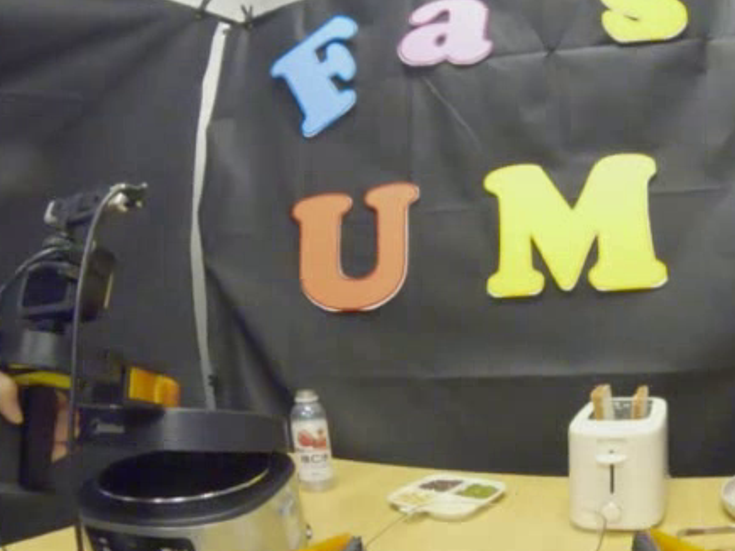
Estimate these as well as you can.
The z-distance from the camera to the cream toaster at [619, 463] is 59 centimetres.
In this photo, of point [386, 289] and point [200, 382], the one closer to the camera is point [386, 289].
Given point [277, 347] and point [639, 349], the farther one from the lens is point [277, 347].
